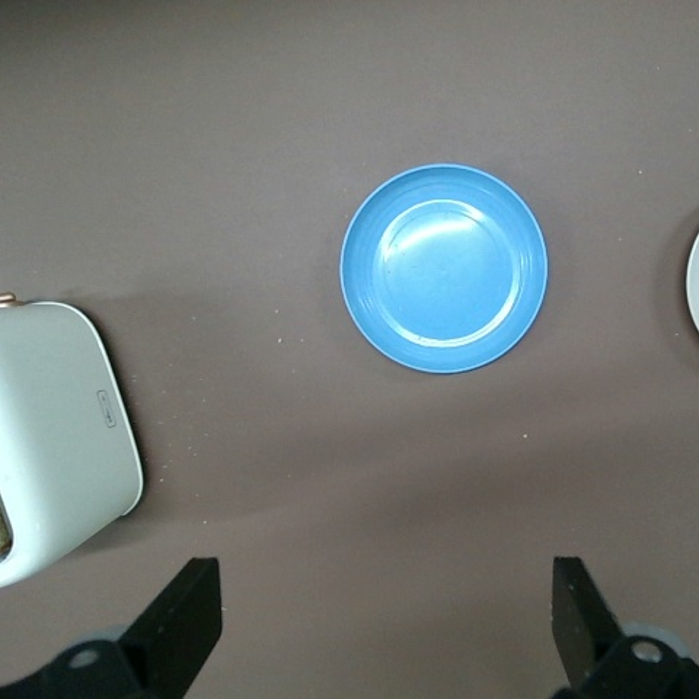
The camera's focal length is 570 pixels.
[INFO] the toaster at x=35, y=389 offset left or right of the fingertips: Left: 0.309m
[INFO] lateral gap from the jaws to the blue plate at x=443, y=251: Right: 0.029m
[INFO] the blue plate above/below tool axis (wrist cam): Up: 0.130m
